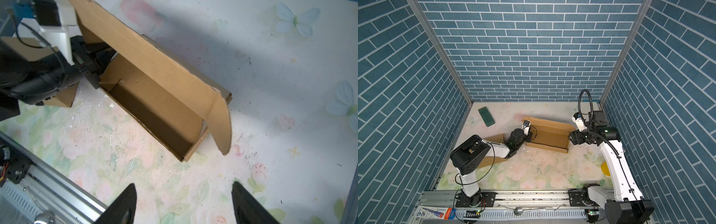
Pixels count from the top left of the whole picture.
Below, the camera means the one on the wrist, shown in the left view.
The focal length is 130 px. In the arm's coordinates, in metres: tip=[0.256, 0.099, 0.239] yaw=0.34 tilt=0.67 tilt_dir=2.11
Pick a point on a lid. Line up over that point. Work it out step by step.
Lid: at (164, 63)
Where the gripper would land: (194, 156)
Gap right in the image ~ -0.020 m
Gap up in the image ~ 0.109 m
Image right, in the arm's axes = (cos(yaw), sin(yaw)) = (cos(0.34), sin(0.34)) = (0.943, 0.333)
Image up, in the arm's axes = (-sin(yaw), cos(yaw)) = (-0.333, 0.943)
Move = gap right * image right + gap up * image up = -0.020 * (0.943, 0.333) + 0.109 * (-0.333, 0.943) = (-0.055, 0.096) m
Target = tip + move = (0.256, 0.099) + (-0.055, 0.096) = (0.201, 0.195) m
Length of the move = sqrt((-0.055)**2 + 0.096**2) = 0.111 m
Already lined up (within 0.02 m)? 0.111 >= 0.02, so no
